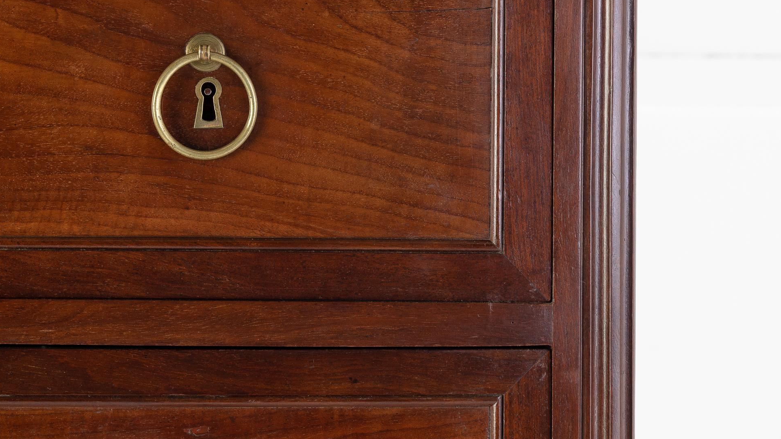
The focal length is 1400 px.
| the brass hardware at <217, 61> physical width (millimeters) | 56 |
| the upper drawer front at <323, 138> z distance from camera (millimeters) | 754 |
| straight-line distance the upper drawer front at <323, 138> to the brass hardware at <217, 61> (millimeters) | 69 |
